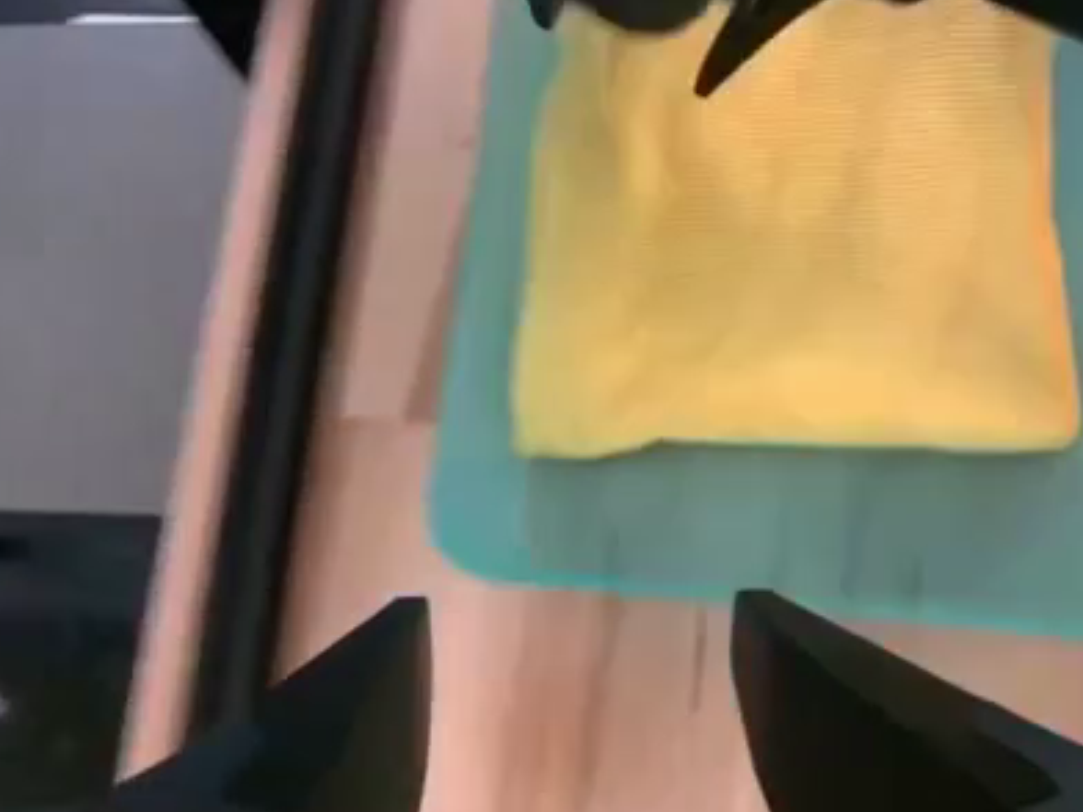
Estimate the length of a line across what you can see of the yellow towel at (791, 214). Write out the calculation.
Actual size ≈ 15.0 cm
Endpoints: (531, 218), (1050, 211)
Size in the image = sqrt((1050 - 531)^2 + (218 - 211)^2) = 519 px
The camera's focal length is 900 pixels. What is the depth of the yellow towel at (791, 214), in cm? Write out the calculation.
Distance = focal length * actual size / size in the image = 900 * 15.0 / 519 = 26.0 cm
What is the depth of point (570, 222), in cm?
27.3
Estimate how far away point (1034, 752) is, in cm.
6.5
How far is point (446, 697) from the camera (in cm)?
26.3
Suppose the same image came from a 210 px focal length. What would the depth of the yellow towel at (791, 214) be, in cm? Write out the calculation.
Distance = focal length * actual size / size in the image = 210 * 15.0 / 519 = 6.1 cm
